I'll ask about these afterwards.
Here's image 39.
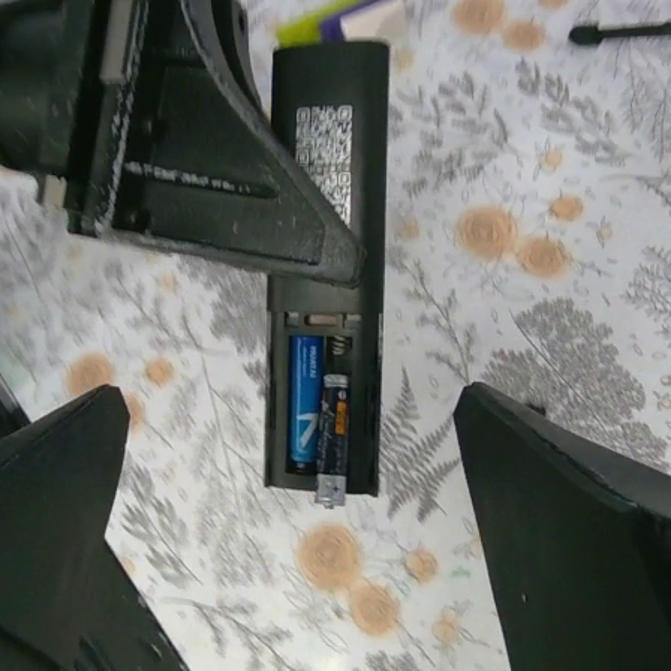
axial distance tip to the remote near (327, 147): 9.6 centimeters
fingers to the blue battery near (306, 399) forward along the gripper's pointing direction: 3.6 centimeters
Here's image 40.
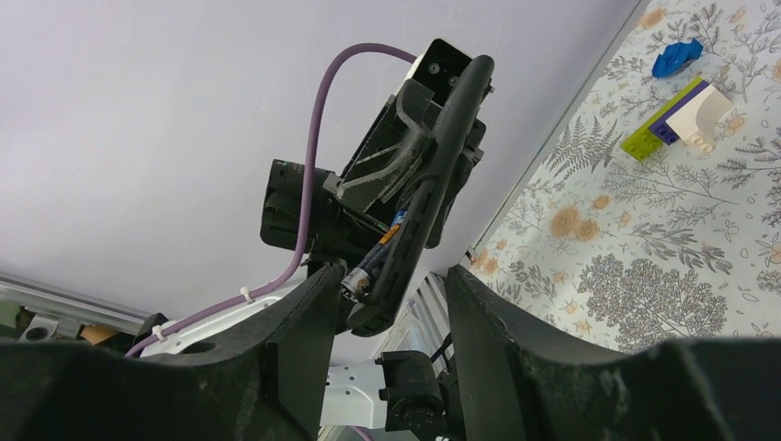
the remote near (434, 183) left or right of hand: right
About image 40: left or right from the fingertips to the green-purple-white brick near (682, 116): right
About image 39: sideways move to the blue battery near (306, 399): 0.5 centimeters right
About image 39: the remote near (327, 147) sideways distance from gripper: 1.2 centimeters right
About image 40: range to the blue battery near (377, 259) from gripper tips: 0.8 centimeters
